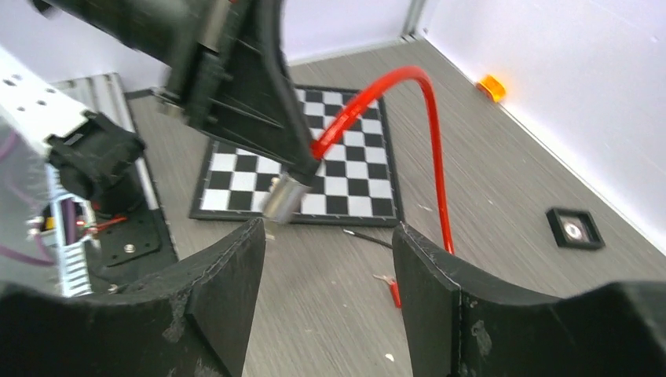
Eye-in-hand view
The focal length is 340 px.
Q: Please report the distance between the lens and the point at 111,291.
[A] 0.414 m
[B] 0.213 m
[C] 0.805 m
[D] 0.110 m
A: A
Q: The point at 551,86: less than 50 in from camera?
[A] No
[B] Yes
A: B
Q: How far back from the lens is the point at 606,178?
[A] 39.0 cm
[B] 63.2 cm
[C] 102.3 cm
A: B
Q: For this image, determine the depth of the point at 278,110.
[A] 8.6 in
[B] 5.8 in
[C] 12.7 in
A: A
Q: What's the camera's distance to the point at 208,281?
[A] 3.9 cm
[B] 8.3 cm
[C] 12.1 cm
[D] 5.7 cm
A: B
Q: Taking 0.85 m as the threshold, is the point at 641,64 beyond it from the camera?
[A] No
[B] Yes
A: A
